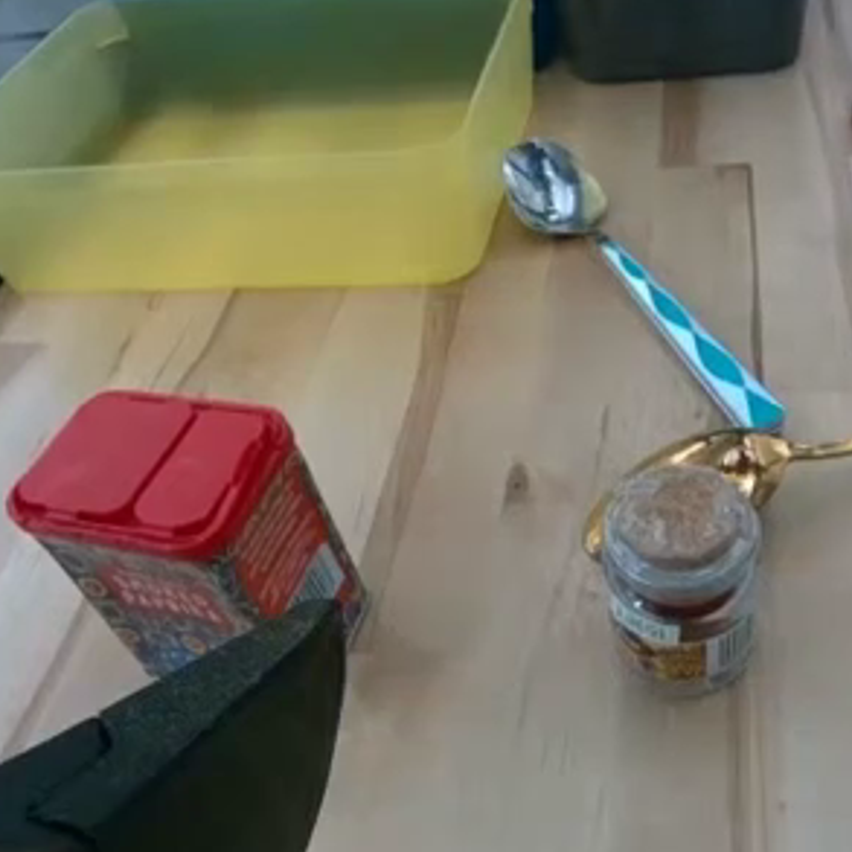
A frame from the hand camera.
Which way should the lid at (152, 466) slide to reach the farther side edge of the photo, left or right?
1. left
2. right
2. right
Which half of the photo could you skip when looking for the lid, right or left?
1. left
2. right
2. right
